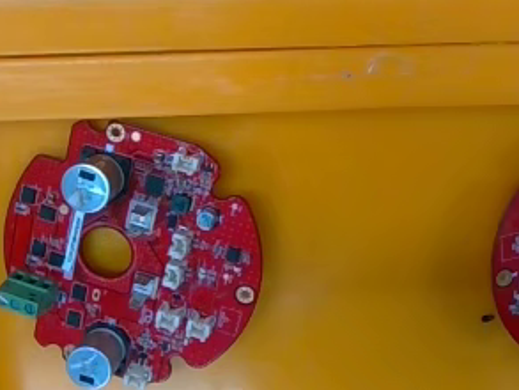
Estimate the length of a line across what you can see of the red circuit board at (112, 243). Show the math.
Physical span ≈ 9.1 cm
Edge pixels: (9, 210), (259, 290)
Span in pixels = √((259 − 9)² + (290 − 210)²) = 262 px
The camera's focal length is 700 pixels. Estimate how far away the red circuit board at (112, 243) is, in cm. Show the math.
Depth = focal length × physical span ÷ span in pixels = 700 × 9.1 ÷ 262 = 24.3 cm
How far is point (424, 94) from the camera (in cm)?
16.9
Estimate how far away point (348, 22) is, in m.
0.16
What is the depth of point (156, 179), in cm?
23.1
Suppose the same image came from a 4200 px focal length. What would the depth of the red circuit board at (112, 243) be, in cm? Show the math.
Depth = focal length × physical span ÷ span in pixels = 4200 × 9.1 ÷ 262 = 145.9 cm
